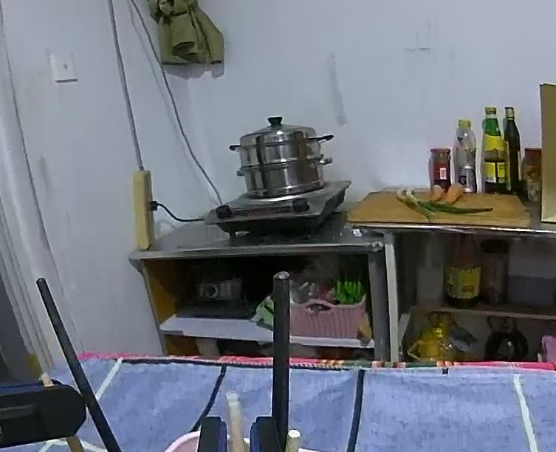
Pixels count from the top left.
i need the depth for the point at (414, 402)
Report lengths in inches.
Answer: ~15.7 in
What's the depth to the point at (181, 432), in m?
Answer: ~0.415 m
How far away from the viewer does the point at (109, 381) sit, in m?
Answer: ~0.519 m
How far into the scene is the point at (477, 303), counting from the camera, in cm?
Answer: ~129.9 cm
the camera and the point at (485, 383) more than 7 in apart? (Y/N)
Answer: Y
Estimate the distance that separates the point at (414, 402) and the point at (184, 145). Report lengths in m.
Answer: ~1.331 m
